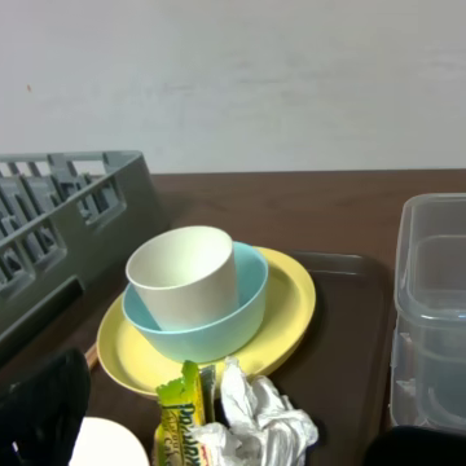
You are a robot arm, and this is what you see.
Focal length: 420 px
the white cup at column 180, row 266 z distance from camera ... 32.1cm.
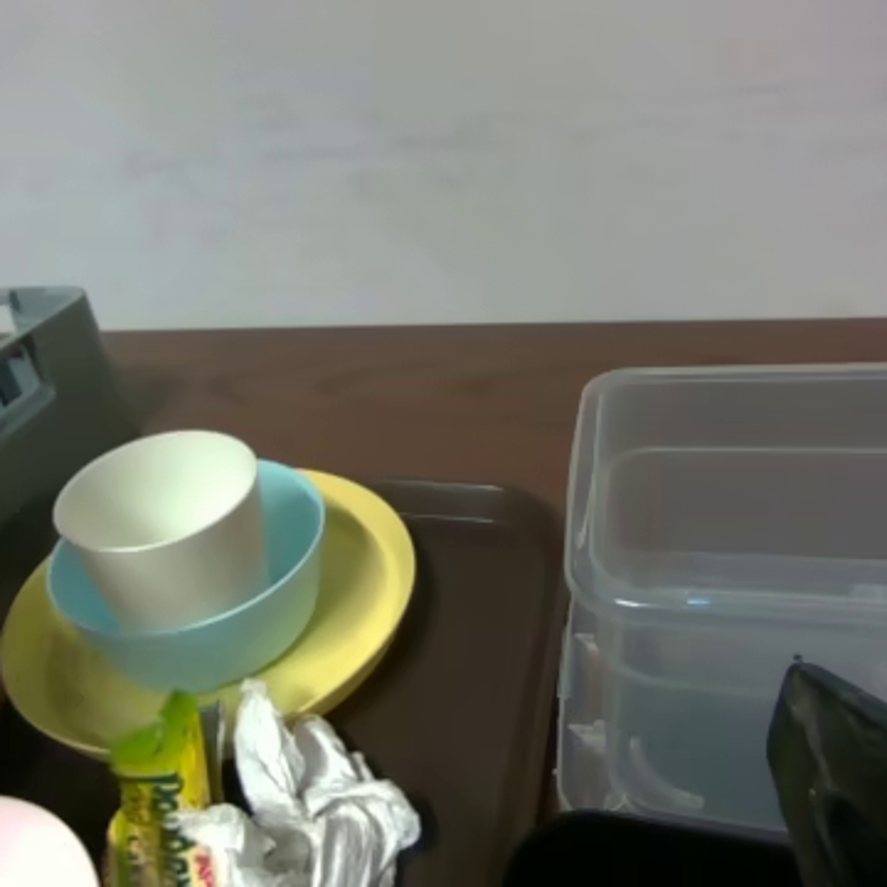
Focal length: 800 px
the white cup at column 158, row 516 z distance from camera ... 32.1cm.
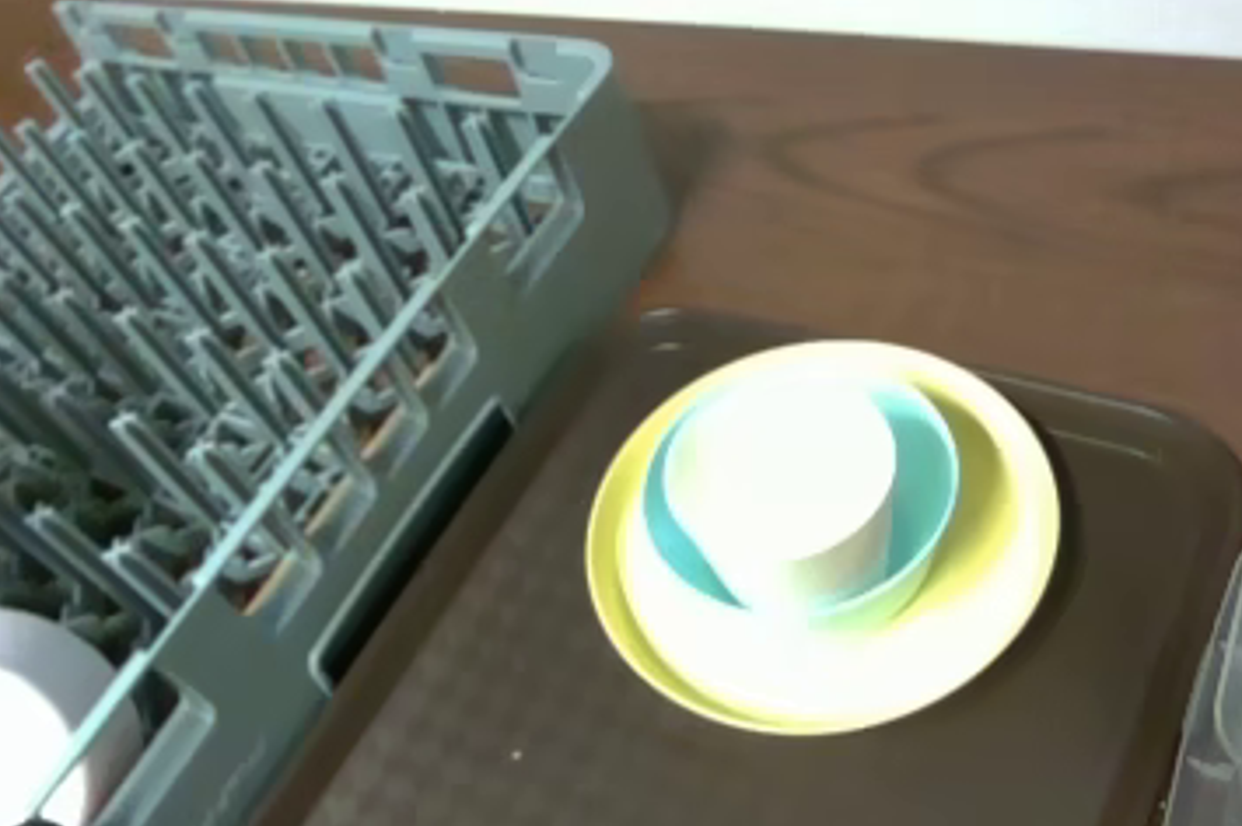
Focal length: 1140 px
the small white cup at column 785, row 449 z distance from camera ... 38.0cm.
